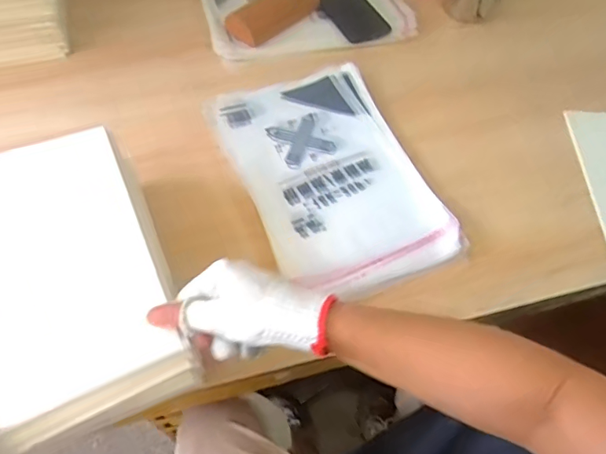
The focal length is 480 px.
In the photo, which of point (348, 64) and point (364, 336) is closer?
point (364, 336)

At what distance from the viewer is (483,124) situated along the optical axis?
749 mm

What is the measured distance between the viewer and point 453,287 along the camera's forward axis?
1.775ft

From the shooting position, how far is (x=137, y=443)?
1.182 meters

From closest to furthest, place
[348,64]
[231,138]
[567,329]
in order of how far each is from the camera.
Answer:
[231,138] → [348,64] → [567,329]

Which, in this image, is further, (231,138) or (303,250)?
(231,138)

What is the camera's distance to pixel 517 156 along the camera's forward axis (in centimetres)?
66.5

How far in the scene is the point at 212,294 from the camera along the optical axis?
1.246 feet

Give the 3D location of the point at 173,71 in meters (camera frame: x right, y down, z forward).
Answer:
(-0.190, -0.227, 0.705)

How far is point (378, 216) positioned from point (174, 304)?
0.928 ft

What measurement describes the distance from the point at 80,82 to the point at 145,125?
12.0 centimetres

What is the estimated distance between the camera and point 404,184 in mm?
589

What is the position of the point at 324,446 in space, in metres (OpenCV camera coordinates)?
(0.045, 0.462, 1.004)

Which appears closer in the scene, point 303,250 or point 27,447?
point 27,447

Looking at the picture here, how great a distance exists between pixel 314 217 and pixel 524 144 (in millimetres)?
347

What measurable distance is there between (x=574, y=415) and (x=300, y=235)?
1.052ft

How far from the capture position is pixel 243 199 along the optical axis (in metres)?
0.576

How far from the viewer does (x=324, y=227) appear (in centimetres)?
56.3

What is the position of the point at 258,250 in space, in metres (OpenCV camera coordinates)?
(-0.051, 0.026, 0.542)

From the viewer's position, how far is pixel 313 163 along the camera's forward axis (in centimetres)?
61.0

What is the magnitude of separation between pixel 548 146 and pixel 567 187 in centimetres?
8.2

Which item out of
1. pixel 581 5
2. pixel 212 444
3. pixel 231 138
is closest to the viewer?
pixel 212 444

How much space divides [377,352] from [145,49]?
0.588 m
